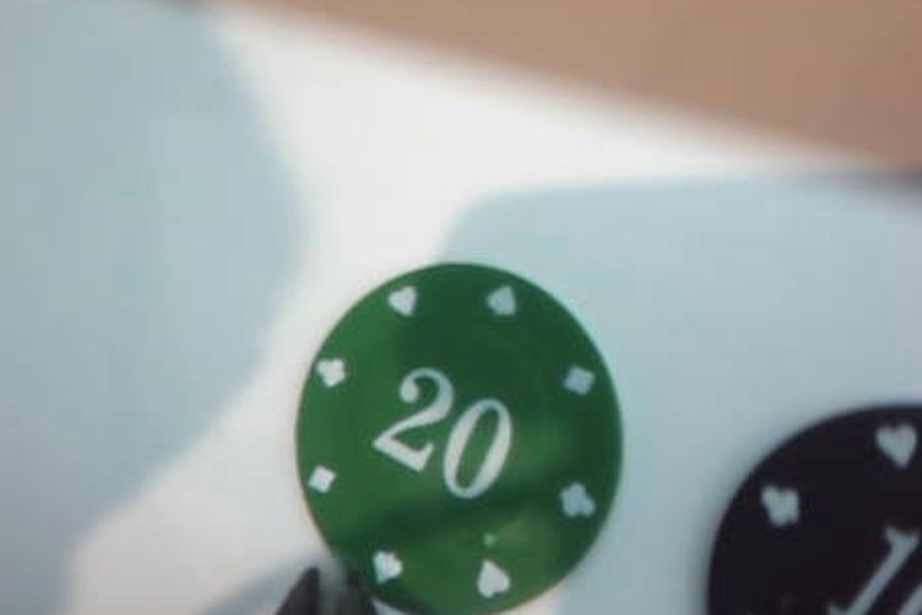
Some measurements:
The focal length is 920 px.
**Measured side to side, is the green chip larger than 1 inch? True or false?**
true

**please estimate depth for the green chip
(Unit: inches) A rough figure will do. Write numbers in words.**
four inches

